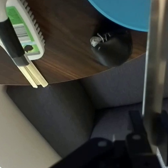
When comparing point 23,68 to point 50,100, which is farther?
point 50,100

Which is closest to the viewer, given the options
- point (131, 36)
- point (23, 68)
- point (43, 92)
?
point (131, 36)

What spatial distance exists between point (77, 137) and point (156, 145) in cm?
117.8

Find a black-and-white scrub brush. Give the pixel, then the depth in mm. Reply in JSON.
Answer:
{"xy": [18, 28], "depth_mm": 328}

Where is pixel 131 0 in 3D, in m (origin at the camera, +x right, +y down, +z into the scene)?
(0.055, -0.095, 0.280)

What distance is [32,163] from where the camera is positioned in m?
1.239

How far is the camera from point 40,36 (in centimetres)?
34.8

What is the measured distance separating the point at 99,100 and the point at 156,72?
119.6 cm

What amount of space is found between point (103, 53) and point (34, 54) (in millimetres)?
103

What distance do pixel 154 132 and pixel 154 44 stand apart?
0.195 feet

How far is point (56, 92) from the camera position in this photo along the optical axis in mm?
1113

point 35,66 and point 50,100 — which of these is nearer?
point 35,66

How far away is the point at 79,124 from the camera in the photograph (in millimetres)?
1247

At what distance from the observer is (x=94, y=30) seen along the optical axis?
0.346 meters

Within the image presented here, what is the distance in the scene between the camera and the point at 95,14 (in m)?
0.329

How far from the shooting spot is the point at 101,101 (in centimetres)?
134.2

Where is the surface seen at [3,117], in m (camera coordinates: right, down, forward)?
(-0.363, 0.151, 1.131)

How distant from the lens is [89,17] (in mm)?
334
